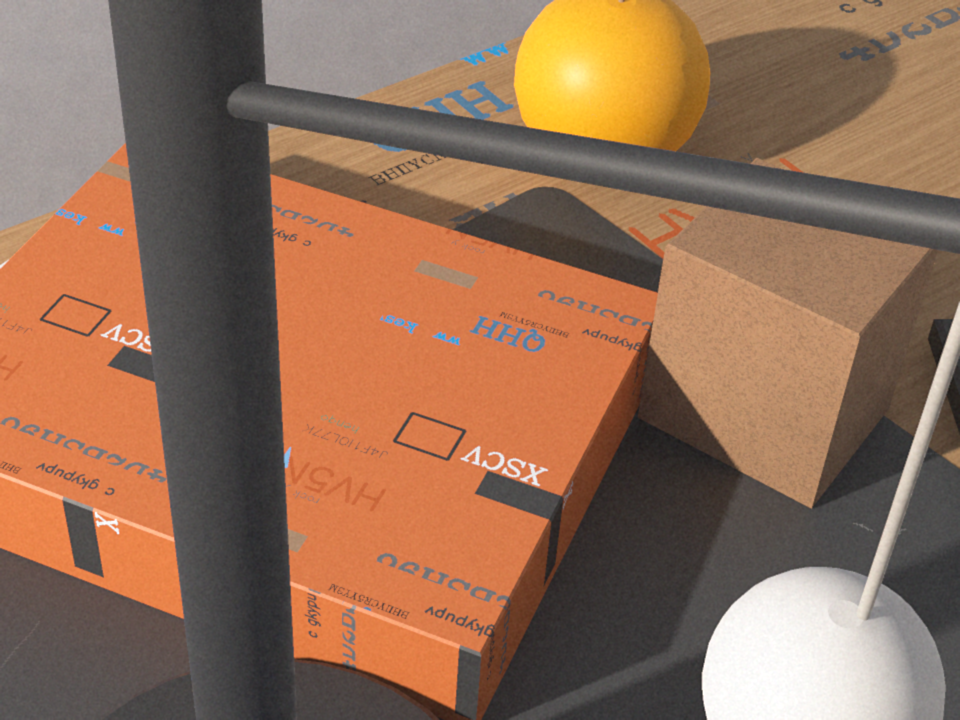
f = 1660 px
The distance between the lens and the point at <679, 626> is 530 mm.
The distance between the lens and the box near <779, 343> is 534 mm.
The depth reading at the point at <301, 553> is 494 mm.
